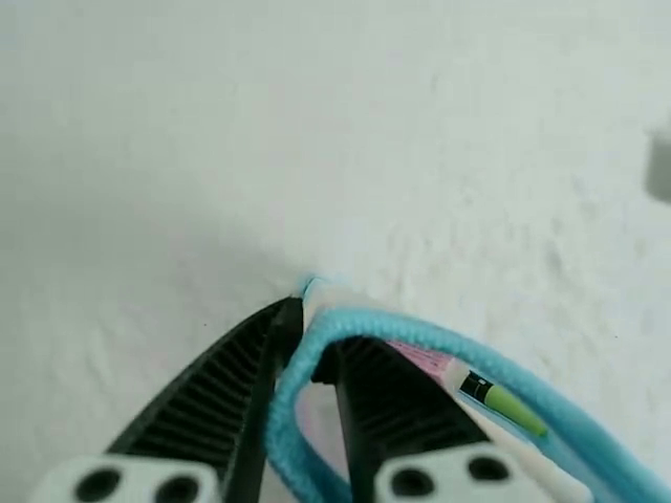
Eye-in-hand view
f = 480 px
how far away is the surface at column 108, row 149 from the camera in this shot
Use centimetres. Leave out the unit. Answer: 24.5
how far away is the surface at column 467, row 193 from the camera in this shot
Use centimetres. Leave out the unit. Answer: 25.9
how far away is the surface at column 29, row 204 from the camera in this shot
Use centimetres. Leave out the unit. Answer: 24.4
